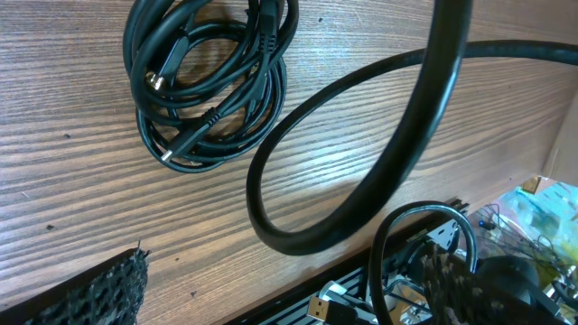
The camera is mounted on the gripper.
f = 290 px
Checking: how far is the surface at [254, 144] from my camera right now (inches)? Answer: 8.8 inches from the camera.
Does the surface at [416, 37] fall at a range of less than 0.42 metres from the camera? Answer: Yes
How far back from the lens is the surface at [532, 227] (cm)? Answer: I'd estimate 197.1 centimetres.
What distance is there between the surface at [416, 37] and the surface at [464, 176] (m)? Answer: Straight line: 0.283 metres.
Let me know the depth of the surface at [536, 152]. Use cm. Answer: 63.0 centimetres from the camera.
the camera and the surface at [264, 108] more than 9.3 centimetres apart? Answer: Yes
